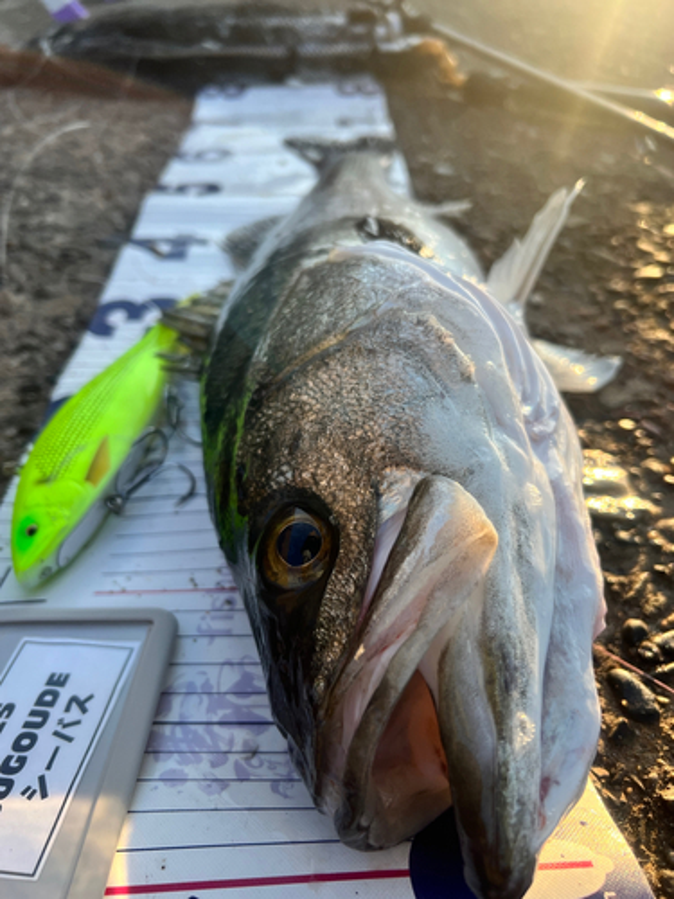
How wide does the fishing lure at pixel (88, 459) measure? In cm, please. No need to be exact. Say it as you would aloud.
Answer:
Four centimetres
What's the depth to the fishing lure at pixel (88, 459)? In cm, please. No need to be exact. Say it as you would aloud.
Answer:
Twenty-two centimetres
